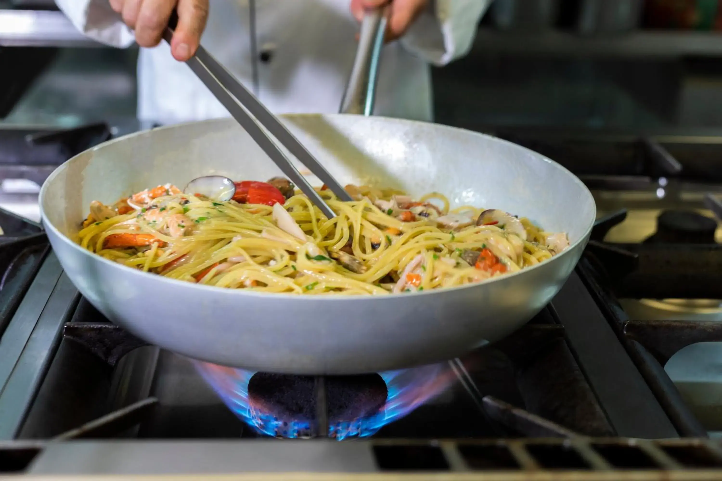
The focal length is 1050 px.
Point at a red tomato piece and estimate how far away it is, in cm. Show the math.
Position in the image: (258, 193)
Edges: (235, 190), (285, 198)
Apparent size = √((285 - 235)² + (198 - 190)²) = 51 px
Actual size ≈ 4.0 cm
Depth = focal length · actual size / apparent size = 1050 · 4.0 / 51 = 82.4 cm
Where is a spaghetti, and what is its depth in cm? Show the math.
Position in the image: (313, 241)
Edges: (82, 234), (562, 248)
Apparent size = √((562 - 82)² + (248 - 234)²) = 480 px
Actual size ≈ 34.7 cm
Depth = focal length · actual size / apparent size = 1050 · 34.7 / 480 = 75.9 cm
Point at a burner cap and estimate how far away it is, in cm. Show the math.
Position in the image: (303, 397)
Edges: (248, 397), (385, 397)
Apparent size = 385 - 248 = 137 px
Actual size ≈ 8.7 cm
Depth = focal length · actual size / apparent size = 1050 · 8.7 / 137 = 66.7 cm
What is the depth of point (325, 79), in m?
1.104
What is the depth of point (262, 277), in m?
0.696
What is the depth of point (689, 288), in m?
0.798
